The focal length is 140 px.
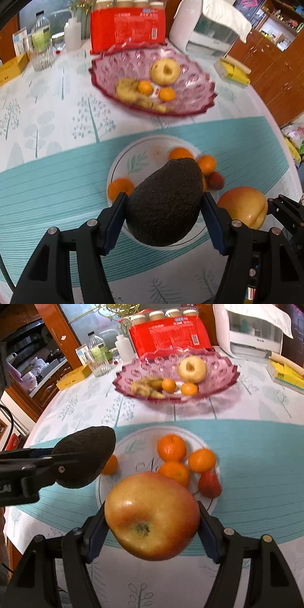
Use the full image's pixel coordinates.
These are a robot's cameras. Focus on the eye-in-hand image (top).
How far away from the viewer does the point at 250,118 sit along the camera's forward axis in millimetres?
393

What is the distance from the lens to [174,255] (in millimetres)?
188

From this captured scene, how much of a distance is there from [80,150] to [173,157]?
0.16m

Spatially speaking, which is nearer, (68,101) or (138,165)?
(138,165)

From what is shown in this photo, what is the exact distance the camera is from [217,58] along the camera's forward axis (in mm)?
523

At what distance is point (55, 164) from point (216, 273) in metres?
0.36

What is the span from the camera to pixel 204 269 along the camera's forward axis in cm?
18.1

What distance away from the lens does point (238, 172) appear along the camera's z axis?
0.29 m

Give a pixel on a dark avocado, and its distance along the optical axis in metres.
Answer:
(165, 201), 0.093 metres

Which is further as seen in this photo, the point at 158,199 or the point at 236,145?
the point at 236,145

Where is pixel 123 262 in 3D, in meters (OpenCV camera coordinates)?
(-0.048, 0.168, 0.169)

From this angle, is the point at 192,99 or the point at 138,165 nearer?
the point at 138,165

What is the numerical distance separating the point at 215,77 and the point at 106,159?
0.47 meters

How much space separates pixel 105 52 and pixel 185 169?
32.1 cm

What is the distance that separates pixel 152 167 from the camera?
24.8 centimetres

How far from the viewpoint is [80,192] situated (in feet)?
0.66

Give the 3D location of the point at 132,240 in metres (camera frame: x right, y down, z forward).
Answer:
(-0.031, 0.133, 0.189)

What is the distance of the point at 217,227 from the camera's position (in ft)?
0.23
